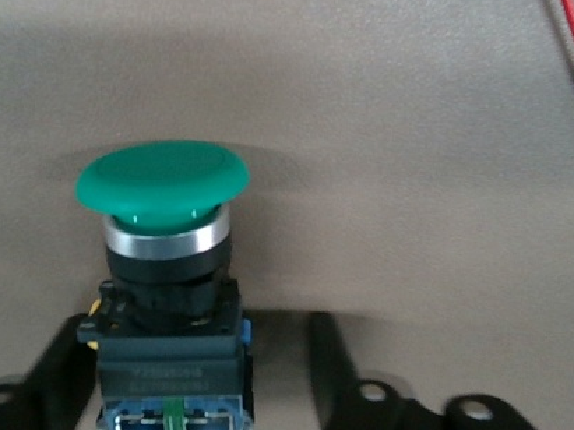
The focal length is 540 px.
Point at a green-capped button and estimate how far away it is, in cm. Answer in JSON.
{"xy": [161, 186], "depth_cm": 11.6}
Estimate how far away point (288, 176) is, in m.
0.14
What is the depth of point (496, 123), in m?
0.14
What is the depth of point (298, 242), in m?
0.14
